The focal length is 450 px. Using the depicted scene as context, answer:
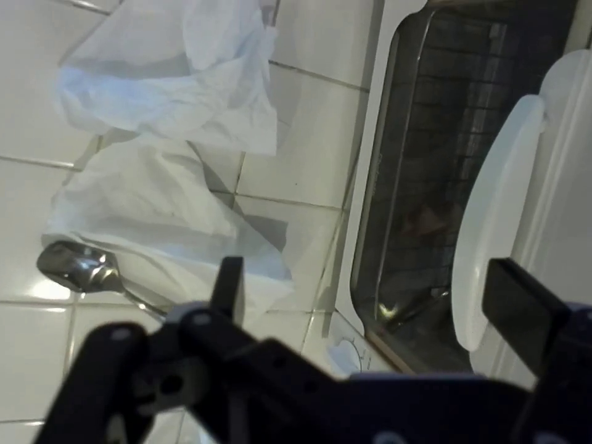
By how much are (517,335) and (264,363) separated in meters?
0.092

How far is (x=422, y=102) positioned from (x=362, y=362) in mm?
226

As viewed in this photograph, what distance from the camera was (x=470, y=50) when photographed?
364 millimetres

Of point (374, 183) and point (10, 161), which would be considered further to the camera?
point (374, 183)

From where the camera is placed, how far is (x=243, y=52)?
322 millimetres

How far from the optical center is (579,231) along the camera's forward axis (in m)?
0.236

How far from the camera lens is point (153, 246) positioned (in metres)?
0.348

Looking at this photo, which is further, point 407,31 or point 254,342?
point 407,31

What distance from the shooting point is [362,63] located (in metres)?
0.399

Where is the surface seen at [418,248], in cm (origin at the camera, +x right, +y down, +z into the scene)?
(10.6, 2.3, 39.6)

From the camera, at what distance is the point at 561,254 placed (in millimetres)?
240

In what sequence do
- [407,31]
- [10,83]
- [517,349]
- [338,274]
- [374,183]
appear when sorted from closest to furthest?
[517,349] < [10,83] < [407,31] < [374,183] < [338,274]

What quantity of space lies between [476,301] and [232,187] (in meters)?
0.217

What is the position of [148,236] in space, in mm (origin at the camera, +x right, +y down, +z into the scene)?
(-116, 11, 350)

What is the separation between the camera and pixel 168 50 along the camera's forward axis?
32.6cm

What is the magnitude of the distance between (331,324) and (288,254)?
0.084 meters

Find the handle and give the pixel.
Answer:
(488, 227)

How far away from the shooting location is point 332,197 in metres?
0.431
